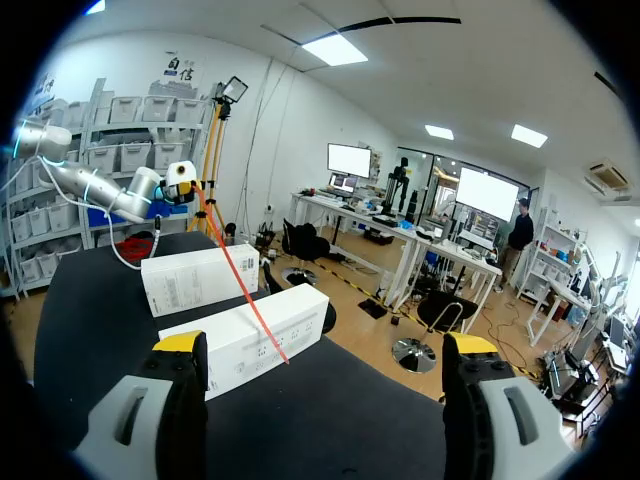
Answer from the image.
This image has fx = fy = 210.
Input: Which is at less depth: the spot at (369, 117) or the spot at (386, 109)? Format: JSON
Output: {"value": "spot at (386, 109)"}
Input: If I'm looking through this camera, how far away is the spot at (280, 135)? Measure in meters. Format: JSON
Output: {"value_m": 2.68}
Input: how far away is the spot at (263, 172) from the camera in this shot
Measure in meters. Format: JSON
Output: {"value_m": 2.72}
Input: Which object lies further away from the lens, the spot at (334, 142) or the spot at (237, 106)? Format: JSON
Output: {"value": "spot at (334, 142)"}
